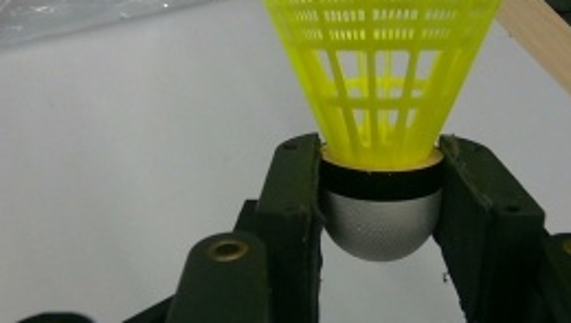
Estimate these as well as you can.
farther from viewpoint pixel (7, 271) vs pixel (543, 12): Pixel (543, 12)
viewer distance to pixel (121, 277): 21 centimeters
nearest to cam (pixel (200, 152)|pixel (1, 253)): Pixel (1, 253)
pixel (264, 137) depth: 26 centimeters
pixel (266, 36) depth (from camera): 30 centimeters
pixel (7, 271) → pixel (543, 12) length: 43 centimeters
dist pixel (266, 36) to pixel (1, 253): 18 centimeters
